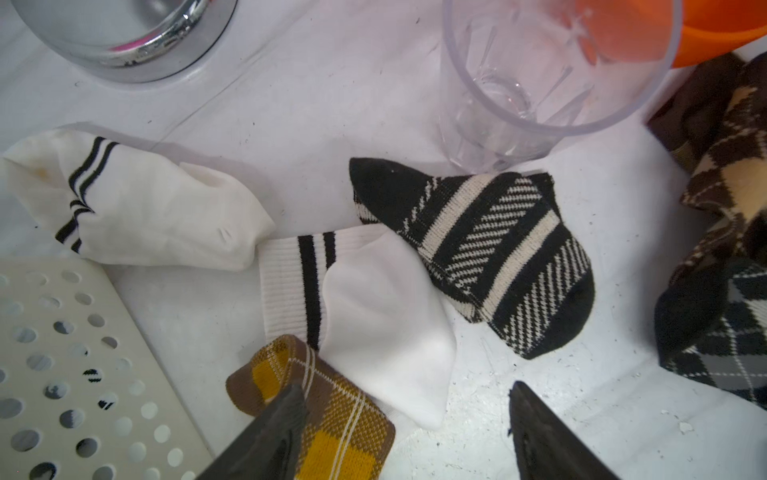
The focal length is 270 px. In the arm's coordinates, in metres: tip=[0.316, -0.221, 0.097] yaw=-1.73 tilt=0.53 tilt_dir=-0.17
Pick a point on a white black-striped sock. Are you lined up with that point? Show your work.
White black-striped sock: at (374, 325)
Going straight down, the gripper lands at: (395, 349)
Offset right in the picture ≈ -0.011 m
Offset up in the picture ≈ 0.012 m
Picture right, in the arm's axes = (cos(yaw), sin(yaw)) = (cos(-1.73), sin(-1.73)) = (-0.159, -0.987)
Picture up, in the arm's axes = (-sin(yaw), cos(yaw)) = (0.987, -0.159)
Move = offset right · picture right + offset up · picture up = -0.011 · (-0.159, -0.987) + 0.012 · (0.987, -0.159) = (0.014, 0.009) m
Target = tip + move = (0.316, -0.221) + (0.014, 0.009) = (0.330, -0.212) m
Length of the move = √(0.014² + 0.009²) = 0.017 m
Lined up (within 0.02 m)? 0.017 < 0.02, so yes
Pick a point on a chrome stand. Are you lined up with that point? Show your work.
Chrome stand: at (124, 37)
Going straight down, the gripper lands at: (395, 349)
Offset right in the picture ≈ -0.164 m
Offset up in the picture ≈ 0.169 m
Picture right, in the arm's axes = (cos(yaw), sin(yaw)) = (cos(-1.73), sin(-1.73)) = (-0.159, -0.987)
Picture up, in the arm's axes = (-sin(yaw), cos(yaw)) = (0.987, -0.159)
Move = offset right · picture right + offset up · picture up = -0.164 · (-0.159, -0.987) + 0.169 · (0.987, -0.159) = (0.193, 0.135) m
Target = tip + move = (0.316, -0.221) + (0.193, 0.135) = (0.509, -0.086) m
Length of the move = √(0.193² + 0.135²) = 0.236 m
Lined up (within 0.02 m)? 0.236 ≥ 0.02, so no
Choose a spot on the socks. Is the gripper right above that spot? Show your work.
Socks: at (490, 249)
Going straight down, the gripper lands at: (395, 349)
Offset right in the picture ≈ 0.053 m
Offset up in the picture ≈ 0.049 m
Picture right, in the arm's axes = (cos(yaw), sin(yaw)) = (cos(-1.73), sin(-1.73)) = (-0.159, -0.987)
Picture up, in the arm's axes = (-sin(yaw), cos(yaw)) = (0.987, -0.159)
Move = offset right · picture right + offset up · picture up = 0.053 · (-0.159, -0.987) + 0.049 · (0.987, -0.159) = (0.040, -0.060) m
Target = tip + move = (0.316, -0.221) + (0.040, -0.060) = (0.356, -0.281) m
Length of the move = √(0.040² + (-0.060)²) = 0.072 m
Lined up (within 0.02 m)? 0.072 ≥ 0.02, so no
